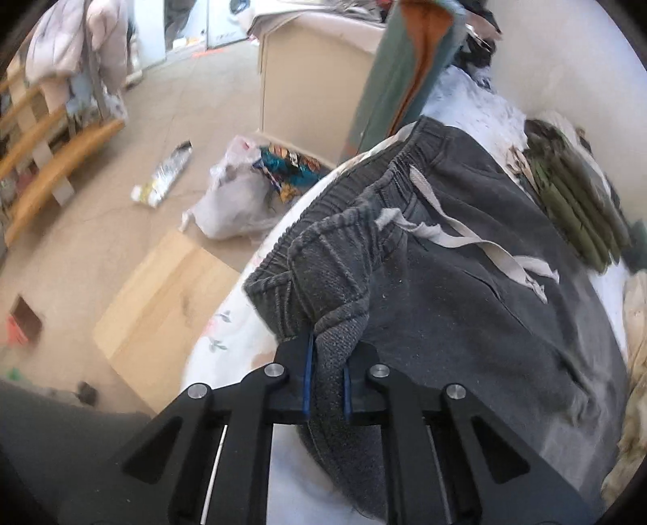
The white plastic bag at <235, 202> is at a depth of 24 inches.
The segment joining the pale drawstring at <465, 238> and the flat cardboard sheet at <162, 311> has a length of 21 inches.
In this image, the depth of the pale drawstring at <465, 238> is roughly 8 inches.
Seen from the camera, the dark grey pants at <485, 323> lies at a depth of 7 inches.
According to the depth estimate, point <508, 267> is 9 inches from the camera.
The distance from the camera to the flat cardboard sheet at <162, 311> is 17 inches.
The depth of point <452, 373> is 6 inches.
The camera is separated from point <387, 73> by 9 inches.
